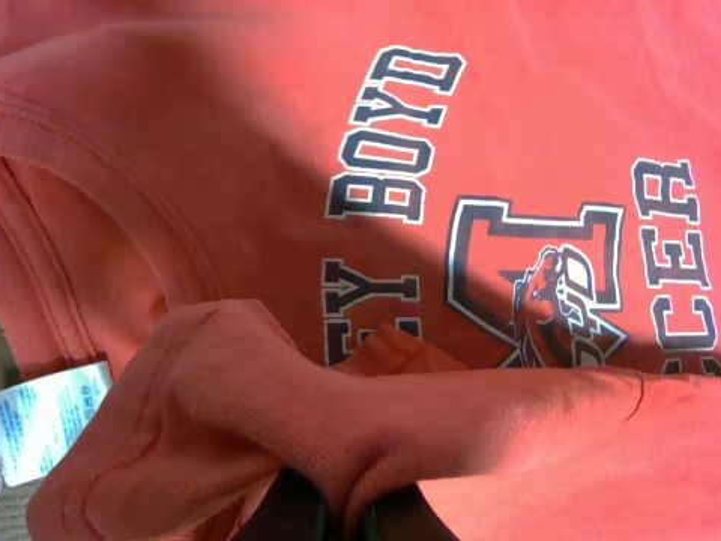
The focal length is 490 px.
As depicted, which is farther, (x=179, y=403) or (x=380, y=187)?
(x=380, y=187)

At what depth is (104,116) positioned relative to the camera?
172 millimetres

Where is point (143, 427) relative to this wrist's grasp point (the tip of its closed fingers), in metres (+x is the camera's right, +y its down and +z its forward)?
(-0.043, 0.000, 0.009)

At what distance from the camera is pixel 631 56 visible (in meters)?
0.286

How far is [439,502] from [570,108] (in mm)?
208

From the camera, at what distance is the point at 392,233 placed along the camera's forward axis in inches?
8.47

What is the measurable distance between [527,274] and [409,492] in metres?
0.192

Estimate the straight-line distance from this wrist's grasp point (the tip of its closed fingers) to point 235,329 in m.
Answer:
0.036

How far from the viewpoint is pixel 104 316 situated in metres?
0.167

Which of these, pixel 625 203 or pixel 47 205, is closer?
pixel 47 205

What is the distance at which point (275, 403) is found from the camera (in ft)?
0.280

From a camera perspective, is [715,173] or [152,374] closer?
[152,374]

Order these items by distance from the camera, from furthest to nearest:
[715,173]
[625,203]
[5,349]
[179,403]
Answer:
[715,173] > [625,203] > [5,349] > [179,403]

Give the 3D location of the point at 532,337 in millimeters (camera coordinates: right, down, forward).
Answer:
(83, 32, 237)

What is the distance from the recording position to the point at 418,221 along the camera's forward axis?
22.1 centimetres

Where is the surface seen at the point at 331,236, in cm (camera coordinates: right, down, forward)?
(-1.2, -1.4, 20.5)

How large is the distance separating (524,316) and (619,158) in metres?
0.112

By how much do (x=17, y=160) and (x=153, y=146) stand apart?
44 millimetres

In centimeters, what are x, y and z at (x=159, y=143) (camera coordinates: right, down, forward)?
(-7.6, -4.8, 18.1)

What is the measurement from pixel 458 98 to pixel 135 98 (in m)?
0.144

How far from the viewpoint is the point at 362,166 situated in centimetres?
21.4

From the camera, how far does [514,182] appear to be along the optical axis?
243mm

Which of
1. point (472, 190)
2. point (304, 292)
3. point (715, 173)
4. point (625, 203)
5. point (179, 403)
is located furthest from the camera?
point (715, 173)

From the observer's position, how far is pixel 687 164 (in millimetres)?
294

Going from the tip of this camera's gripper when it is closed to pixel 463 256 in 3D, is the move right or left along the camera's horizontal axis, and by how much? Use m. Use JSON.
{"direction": "right", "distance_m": 0.051}

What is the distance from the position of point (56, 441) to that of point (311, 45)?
179 millimetres

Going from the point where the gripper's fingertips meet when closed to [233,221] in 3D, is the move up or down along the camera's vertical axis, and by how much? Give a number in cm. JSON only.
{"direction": "up", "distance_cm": 5.3}
